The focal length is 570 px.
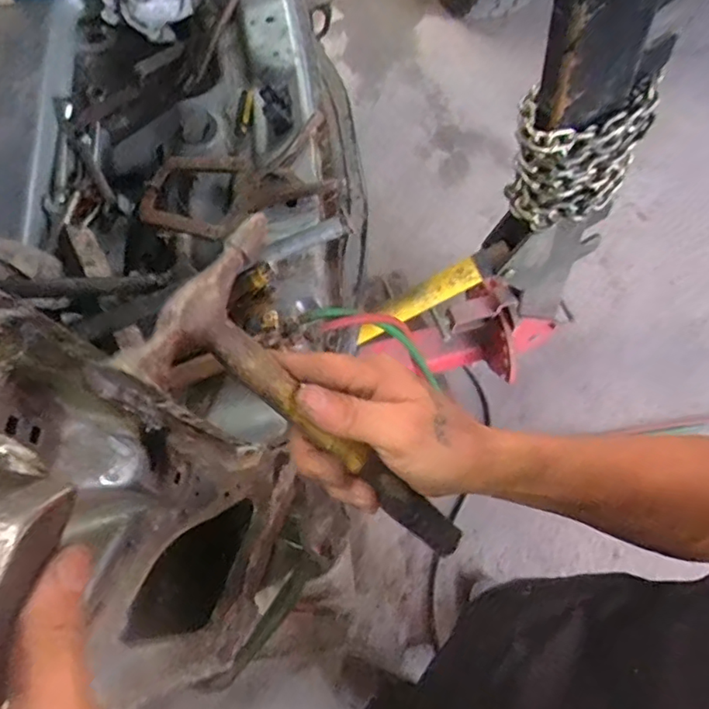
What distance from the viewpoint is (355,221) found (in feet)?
3.12

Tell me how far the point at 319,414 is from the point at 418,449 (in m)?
0.06

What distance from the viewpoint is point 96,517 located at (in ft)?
1.34

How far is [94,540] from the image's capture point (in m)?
0.41

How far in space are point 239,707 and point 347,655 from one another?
26.0 centimetres

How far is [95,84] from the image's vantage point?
103.2cm

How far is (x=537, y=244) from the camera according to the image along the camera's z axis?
1034mm

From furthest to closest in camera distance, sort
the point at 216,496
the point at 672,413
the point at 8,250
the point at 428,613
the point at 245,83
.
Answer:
the point at 672,413
the point at 428,613
the point at 245,83
the point at 8,250
the point at 216,496

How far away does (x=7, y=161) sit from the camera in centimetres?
93.8

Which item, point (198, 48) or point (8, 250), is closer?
point (8, 250)

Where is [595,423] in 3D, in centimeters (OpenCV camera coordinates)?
(63.4, 18.1, 150.4)

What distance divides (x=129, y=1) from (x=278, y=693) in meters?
1.41

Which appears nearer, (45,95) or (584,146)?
(584,146)

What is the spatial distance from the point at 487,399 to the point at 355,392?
1.24m

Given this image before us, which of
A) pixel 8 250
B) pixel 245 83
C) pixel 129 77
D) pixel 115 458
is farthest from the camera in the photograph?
pixel 129 77

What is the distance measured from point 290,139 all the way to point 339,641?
1058 mm

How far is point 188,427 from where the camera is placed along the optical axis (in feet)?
1.46

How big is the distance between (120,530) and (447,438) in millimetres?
264

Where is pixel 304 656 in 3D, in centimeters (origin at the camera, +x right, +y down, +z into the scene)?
(-11.1, 67.3, 127.2)

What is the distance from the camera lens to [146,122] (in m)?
1.00

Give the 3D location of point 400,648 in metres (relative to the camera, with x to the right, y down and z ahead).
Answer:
(0.104, 0.660, 1.285)

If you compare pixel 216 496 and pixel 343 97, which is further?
pixel 343 97

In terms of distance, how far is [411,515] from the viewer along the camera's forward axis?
0.36 meters
